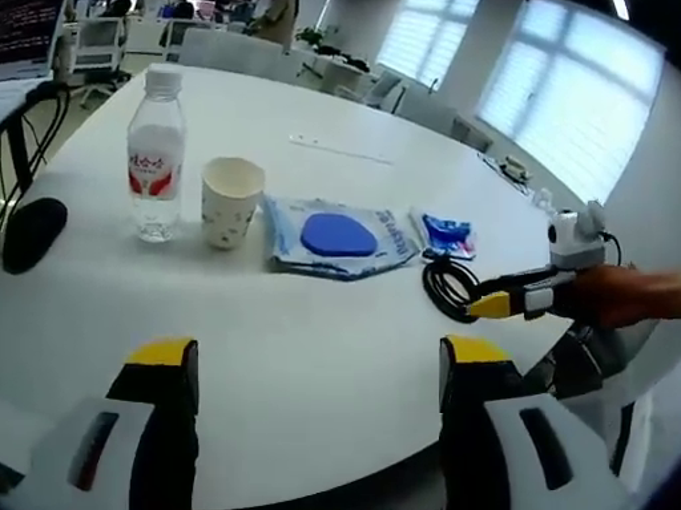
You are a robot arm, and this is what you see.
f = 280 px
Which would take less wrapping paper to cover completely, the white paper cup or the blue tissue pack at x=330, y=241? the white paper cup
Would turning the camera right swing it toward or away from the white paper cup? away from
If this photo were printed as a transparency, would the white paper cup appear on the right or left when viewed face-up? left
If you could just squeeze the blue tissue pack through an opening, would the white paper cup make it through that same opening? yes
